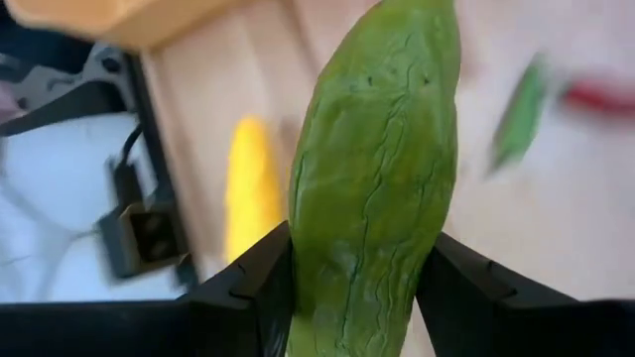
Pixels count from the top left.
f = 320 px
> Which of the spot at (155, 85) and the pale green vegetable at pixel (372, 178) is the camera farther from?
The spot at (155, 85)
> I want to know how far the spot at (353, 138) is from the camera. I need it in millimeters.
Approximately 74 mm
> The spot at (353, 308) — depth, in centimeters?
Approximately 8.6 cm
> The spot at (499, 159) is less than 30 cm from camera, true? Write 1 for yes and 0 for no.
1
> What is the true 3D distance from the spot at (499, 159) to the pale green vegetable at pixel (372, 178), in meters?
Approximately 0.142 m
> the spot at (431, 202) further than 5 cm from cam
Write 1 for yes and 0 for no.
1
